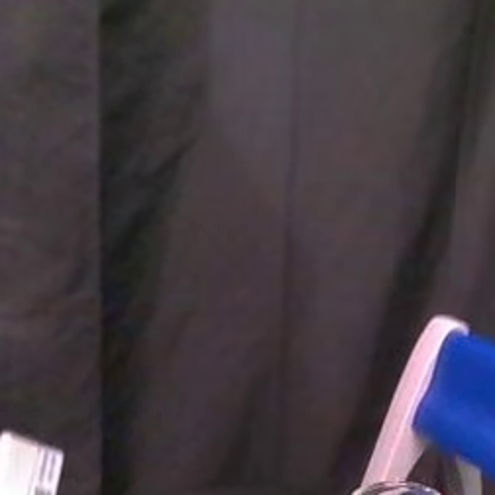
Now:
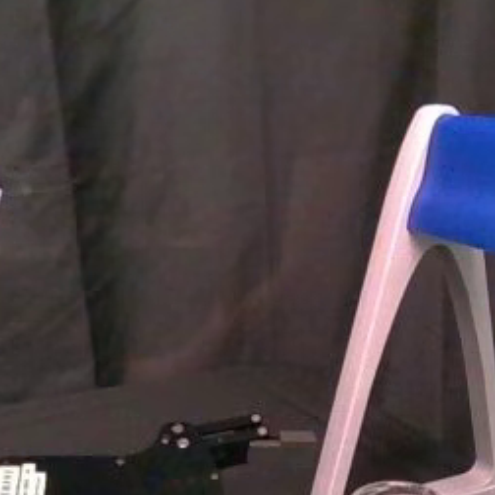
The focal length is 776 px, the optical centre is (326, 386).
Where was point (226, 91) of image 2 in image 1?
[254, 238]
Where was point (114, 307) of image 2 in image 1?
[127, 426]
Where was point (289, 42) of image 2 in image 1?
[317, 199]
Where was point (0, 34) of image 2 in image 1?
[53, 181]
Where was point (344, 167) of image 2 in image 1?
[357, 312]
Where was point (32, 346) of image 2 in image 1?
hidden
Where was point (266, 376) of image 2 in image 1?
out of view
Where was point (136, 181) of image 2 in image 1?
[161, 314]
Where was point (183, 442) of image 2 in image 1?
out of view
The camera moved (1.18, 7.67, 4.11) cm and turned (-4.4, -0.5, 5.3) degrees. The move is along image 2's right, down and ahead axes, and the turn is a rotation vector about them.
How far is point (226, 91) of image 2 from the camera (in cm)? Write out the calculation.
Match in image 1: (254, 238)
Lens distortion: small
Without the rotation = (254, 238) rotated by (4.4, 0.5, -5.3) degrees = (243, 183)
Disparity in y = 183 - 91 = 92 px
Pixels from centre = 183 - 386 = -203 px
Depth = (focal length · move down - pixels from centre · move ahead) / disparity = (776 · 7.67 - (-203) · 4.11) / 92 = (5951.92 - (-834.33)) / 92 = 6786.25 / 92 = 73.8 cm
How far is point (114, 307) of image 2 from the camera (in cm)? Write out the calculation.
Match in image 1: (127, 426)
Lens distortion: small
Without the rotation = (127, 426) rotated by (4.4, 0.5, -5.3) degrees = (136, 384)
Disparity in y = 384 - 307 = 77 px
Pixels from centre = 384 - 386 = -2 px
Depth = (focal length · move down - pixels from centre · move ahead) / disparity = (776 · 7.67 - (-2) · 4.11) / 77 = (5951.92 - (-8.22)) / 77 = 5960.14 / 77 = 77.4 cm
